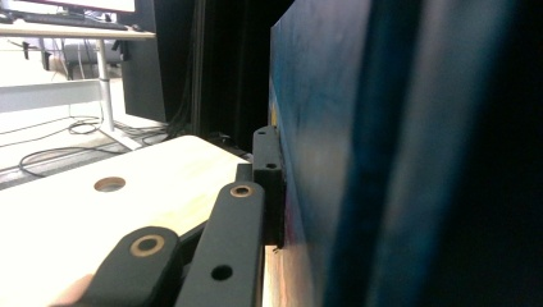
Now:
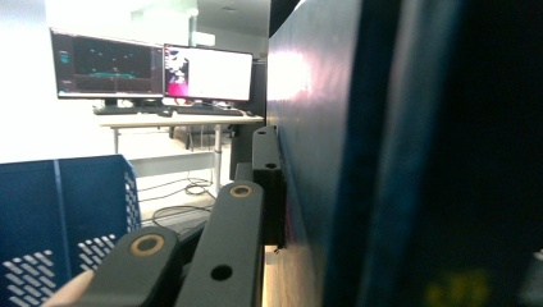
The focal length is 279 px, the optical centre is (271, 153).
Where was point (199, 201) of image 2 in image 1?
[88, 142]
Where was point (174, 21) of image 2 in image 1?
out of view
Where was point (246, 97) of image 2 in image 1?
[131, 9]
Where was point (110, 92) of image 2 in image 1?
out of view
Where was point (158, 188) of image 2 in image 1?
[29, 129]
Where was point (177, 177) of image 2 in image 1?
[55, 114]
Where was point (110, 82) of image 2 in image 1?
out of view
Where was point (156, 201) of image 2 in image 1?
[27, 144]
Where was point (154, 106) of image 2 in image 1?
out of view
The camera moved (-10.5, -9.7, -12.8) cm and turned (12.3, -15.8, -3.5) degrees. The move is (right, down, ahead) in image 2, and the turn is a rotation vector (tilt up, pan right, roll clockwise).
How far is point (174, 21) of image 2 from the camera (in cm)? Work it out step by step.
Same point in image 1: out of view, so can't triangulate
Estimated depth ≈ 391.6 cm
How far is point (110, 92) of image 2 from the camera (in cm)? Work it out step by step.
Same point in image 1: out of view, so can't triangulate
Estimated depth ≈ 164.8 cm
